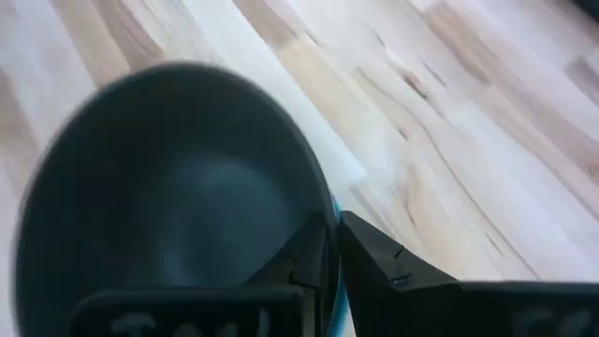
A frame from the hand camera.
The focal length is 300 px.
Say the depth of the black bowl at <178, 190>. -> 162 mm
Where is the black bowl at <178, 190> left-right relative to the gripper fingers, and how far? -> Left 76 mm
